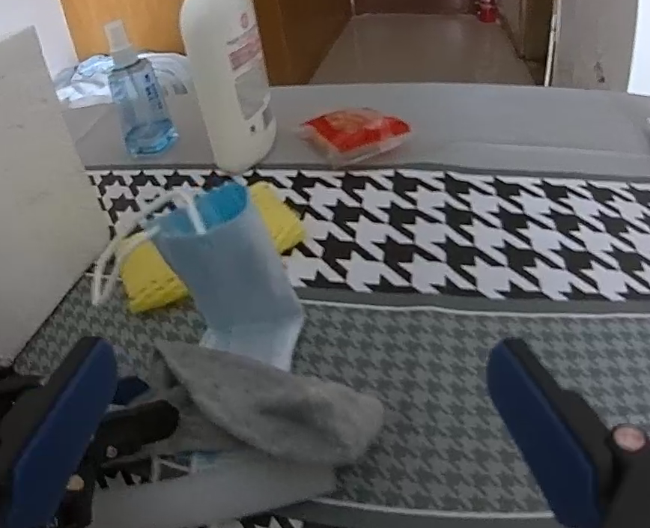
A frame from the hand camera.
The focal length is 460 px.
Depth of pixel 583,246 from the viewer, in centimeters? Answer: 24.7 cm
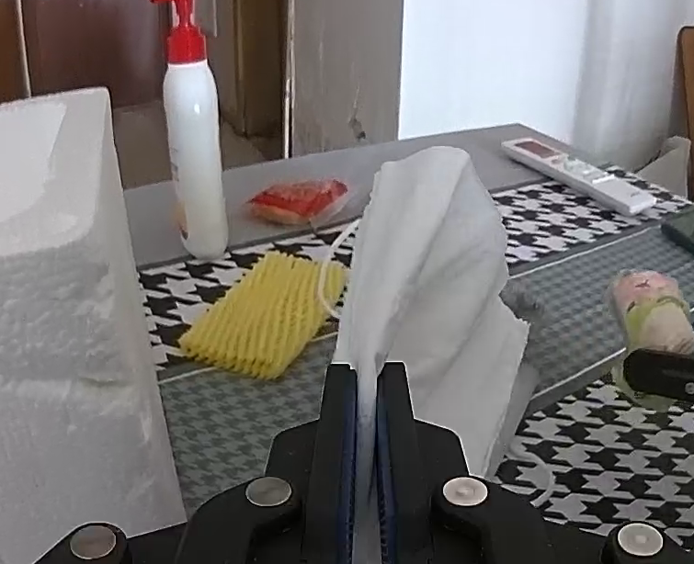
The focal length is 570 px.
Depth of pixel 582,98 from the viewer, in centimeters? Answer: 179.3 cm
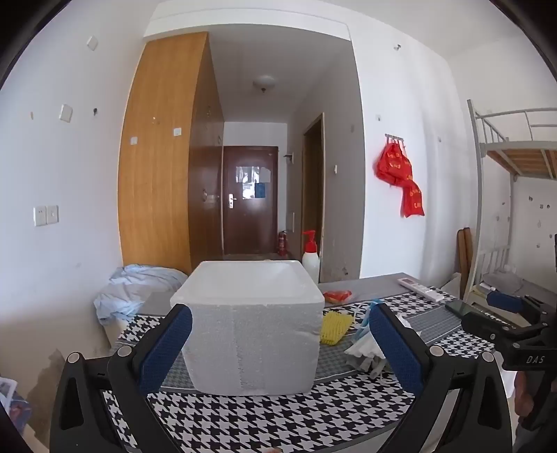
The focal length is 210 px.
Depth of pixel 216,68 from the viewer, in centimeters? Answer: 175.0 cm
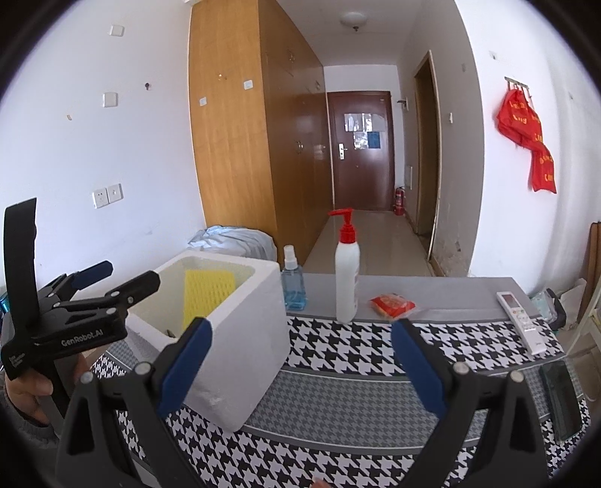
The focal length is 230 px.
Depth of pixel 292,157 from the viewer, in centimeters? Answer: 172.5 cm
